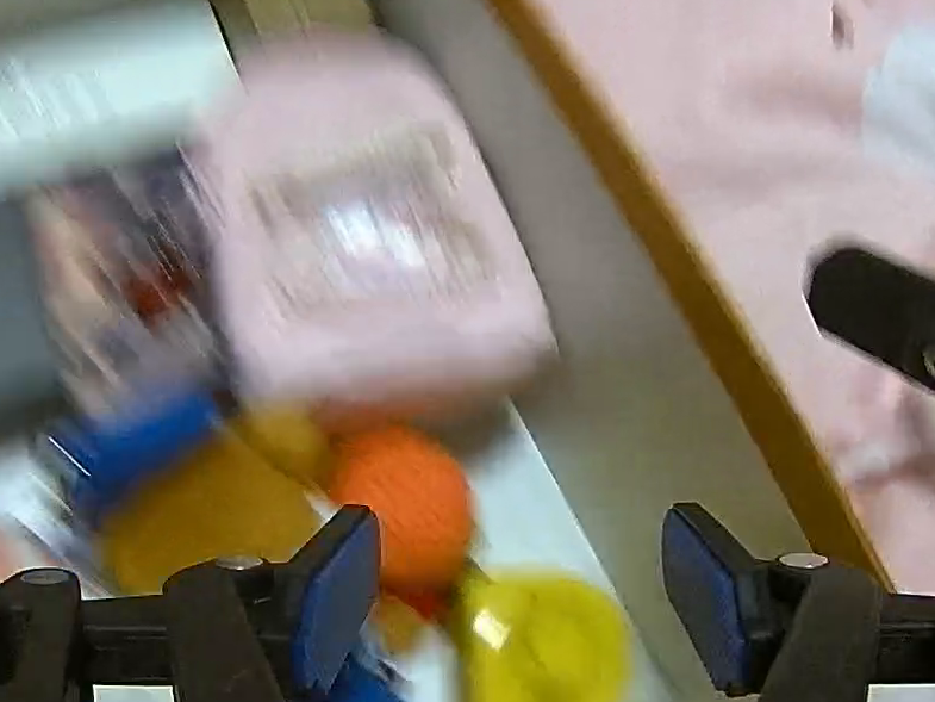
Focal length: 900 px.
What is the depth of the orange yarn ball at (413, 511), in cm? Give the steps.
Real size: about 4.3 cm
Opposite edges: (367, 432), (453, 580)
Apparent size = sqrt((453 - 367)^2 + (580 - 432)^2) = 171 px
Distance = focal length * real size / apparent size = 900 * 4.3 / 171 = 22.6 cm
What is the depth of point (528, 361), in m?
0.233
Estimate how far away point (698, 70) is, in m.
0.351
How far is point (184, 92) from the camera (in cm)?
27.2
